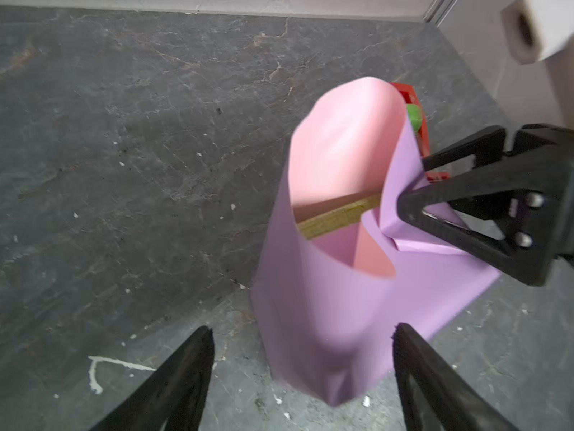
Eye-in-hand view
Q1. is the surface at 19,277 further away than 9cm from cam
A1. yep

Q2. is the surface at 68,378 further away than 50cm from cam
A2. nope

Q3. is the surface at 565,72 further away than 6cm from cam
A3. yep

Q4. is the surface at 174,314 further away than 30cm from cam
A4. nope

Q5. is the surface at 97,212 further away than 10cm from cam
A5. yep

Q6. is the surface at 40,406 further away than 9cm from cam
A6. yep

